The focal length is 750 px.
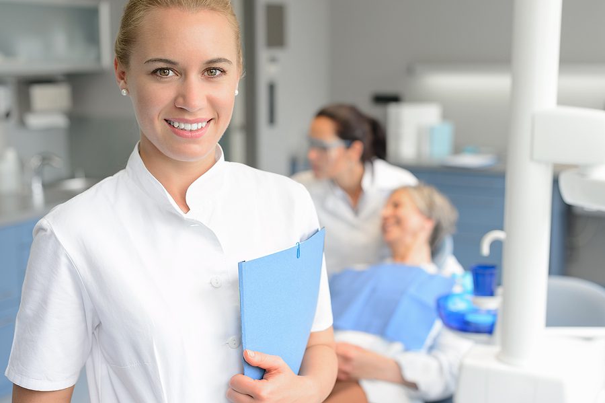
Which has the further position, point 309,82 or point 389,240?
point 309,82

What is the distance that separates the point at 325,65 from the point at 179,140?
528 cm

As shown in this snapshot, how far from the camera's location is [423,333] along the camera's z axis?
2412 millimetres

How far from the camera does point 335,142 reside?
359cm

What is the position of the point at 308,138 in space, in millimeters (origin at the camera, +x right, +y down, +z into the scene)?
(28, -310, 3707)

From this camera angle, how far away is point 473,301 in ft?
7.50

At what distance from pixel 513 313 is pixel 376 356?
5.11 feet

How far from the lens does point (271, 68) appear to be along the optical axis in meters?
5.44

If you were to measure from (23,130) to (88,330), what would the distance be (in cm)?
379

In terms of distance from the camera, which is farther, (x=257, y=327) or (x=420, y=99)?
(x=420, y=99)

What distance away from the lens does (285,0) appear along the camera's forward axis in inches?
216

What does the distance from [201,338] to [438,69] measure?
4870 mm

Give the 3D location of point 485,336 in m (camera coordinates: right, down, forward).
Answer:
(0.53, 0.39, 2.20)

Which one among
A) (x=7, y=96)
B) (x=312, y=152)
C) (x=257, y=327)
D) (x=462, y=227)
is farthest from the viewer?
(x=462, y=227)

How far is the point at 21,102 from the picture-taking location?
176 inches

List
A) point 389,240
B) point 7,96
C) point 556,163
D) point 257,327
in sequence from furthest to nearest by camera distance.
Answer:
1. point 7,96
2. point 389,240
3. point 257,327
4. point 556,163

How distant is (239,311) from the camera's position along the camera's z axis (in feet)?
3.46

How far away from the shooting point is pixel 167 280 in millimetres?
1019

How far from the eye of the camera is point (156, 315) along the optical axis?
1.00 metres

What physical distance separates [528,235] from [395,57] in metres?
5.31

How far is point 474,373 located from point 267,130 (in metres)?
4.69

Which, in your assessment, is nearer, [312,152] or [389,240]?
[389,240]

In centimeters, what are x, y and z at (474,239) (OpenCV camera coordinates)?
(115, 26, 505)
